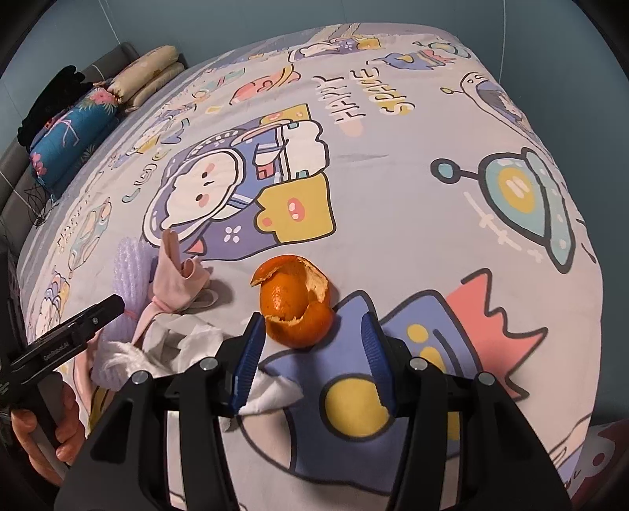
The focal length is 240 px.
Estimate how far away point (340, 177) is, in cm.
21.5
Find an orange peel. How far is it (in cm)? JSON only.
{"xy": [295, 309], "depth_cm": 13.9}
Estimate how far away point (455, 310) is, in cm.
13.6
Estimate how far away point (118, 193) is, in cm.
35.4
